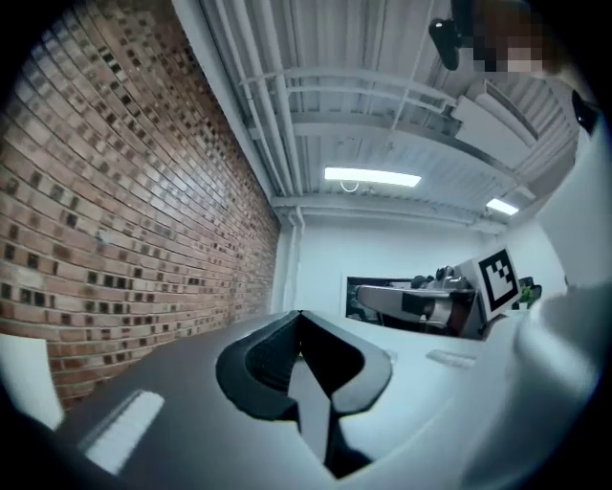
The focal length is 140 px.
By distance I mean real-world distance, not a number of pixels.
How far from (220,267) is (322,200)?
1.848 metres

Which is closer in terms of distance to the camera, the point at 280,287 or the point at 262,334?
the point at 262,334

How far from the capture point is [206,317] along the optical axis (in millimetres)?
945

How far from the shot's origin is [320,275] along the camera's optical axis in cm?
261.2

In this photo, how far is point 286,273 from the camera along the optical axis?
2.639 meters

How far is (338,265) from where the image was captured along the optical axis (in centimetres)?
263.5

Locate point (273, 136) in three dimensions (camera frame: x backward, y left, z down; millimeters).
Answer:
(-1300, 288, -1094)

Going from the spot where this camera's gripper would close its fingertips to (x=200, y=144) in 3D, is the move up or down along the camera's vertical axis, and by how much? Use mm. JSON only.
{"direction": "up", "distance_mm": 734}

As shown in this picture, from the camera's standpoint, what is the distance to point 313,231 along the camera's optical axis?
288.9 cm

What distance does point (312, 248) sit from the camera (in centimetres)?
277.7

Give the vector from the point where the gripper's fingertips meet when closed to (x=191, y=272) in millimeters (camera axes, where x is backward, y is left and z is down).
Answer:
(-730, 749, 157)

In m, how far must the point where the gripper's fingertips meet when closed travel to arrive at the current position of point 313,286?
2.571

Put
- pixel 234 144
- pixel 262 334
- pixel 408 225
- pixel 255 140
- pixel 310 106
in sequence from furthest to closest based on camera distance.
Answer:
1. pixel 408 225
2. pixel 255 140
3. pixel 310 106
4. pixel 234 144
5. pixel 262 334

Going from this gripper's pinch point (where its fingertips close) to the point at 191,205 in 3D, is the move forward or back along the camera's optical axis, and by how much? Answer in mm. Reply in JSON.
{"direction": "forward", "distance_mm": 706}

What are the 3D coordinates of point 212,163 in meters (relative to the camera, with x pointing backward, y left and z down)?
(-0.954, 0.690, -0.615)

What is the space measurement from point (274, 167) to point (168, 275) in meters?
1.637

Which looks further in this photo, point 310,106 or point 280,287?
point 280,287

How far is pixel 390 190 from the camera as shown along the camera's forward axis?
2.468 meters

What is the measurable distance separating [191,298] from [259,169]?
1674 millimetres

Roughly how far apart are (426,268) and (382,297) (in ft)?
10.905

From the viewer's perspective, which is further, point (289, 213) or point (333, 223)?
point (333, 223)

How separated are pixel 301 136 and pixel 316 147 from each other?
0.928 ft

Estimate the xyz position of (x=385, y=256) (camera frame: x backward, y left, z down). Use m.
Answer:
(-2.568, -1.650, 0.282)

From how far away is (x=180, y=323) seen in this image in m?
0.696

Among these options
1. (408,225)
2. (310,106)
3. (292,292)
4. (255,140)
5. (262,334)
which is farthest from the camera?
(408,225)

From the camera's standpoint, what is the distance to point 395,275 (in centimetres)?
243.9

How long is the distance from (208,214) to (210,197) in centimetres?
13.7
